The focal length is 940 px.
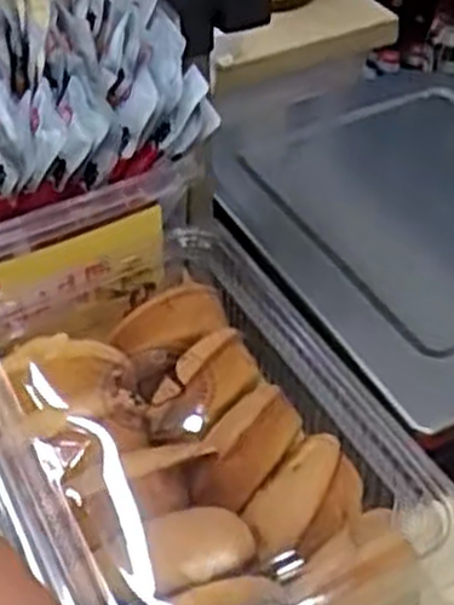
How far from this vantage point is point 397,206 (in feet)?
3.181

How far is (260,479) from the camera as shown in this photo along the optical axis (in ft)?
1.500

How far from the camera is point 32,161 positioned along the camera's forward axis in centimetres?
47.6

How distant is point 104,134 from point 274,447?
0.178 m

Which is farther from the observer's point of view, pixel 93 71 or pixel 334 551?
pixel 93 71

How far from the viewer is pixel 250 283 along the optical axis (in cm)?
51.6

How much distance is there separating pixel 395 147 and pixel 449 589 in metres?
0.543

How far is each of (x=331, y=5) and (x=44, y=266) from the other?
0.535 meters

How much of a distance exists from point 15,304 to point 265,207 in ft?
0.910

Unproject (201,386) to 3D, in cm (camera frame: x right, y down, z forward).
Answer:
(-1.2, 3.9, 44.5)

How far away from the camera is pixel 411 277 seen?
1.003m

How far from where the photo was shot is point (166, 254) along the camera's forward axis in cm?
54.1

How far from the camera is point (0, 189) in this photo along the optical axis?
48.2 cm

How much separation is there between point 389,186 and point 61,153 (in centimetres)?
53.9

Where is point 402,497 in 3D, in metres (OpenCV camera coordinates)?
(0.074, 0.082, 0.414)

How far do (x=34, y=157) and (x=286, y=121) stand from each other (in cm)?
44.4

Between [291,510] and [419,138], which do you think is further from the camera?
[419,138]

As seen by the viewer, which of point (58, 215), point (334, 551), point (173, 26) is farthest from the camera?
point (173, 26)

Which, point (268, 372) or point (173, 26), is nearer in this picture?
point (268, 372)

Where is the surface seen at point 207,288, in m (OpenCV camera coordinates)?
(-0.011, -0.008, 0.522)

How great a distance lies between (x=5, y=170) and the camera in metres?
0.478

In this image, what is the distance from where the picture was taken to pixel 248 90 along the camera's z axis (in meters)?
0.894

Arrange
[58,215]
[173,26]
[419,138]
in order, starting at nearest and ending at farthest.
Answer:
[58,215] → [173,26] → [419,138]
